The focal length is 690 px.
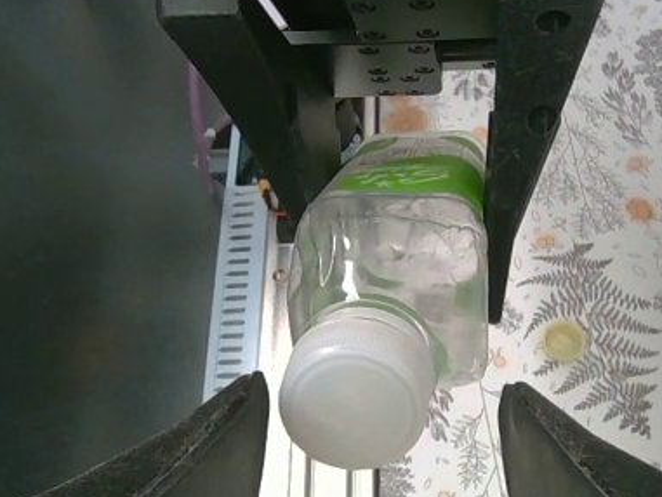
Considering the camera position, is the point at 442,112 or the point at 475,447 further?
the point at 442,112

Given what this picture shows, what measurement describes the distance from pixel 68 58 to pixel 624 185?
545 mm

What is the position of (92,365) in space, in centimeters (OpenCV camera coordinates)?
(-18.6, 9.3, 54.7)

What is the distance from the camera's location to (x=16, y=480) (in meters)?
0.511

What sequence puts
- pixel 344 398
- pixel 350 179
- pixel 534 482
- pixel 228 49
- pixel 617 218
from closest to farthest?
pixel 534 482, pixel 344 398, pixel 228 49, pixel 350 179, pixel 617 218

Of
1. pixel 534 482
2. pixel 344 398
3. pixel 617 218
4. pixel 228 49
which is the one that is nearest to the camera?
pixel 534 482

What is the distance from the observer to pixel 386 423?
0.466 ft

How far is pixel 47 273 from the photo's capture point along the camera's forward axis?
23.49 inches

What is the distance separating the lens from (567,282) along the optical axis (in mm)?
515

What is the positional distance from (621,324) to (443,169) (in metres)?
0.352

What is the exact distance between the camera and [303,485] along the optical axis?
474 mm

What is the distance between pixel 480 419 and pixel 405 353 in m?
0.360

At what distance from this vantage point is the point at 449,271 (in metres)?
0.168

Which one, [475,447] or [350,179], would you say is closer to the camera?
[350,179]

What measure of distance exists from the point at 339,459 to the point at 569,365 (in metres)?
0.380

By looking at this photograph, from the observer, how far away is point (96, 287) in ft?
1.910

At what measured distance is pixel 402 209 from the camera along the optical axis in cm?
18.0

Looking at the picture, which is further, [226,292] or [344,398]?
[226,292]

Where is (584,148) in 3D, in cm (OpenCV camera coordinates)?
(21.5, -8.5, 57.1)

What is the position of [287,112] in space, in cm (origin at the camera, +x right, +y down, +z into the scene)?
(-1.2, -3.7, 19.3)

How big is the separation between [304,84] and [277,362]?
0.345 metres

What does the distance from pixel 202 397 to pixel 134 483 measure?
44.6cm

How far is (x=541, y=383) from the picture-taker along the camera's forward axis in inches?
18.91
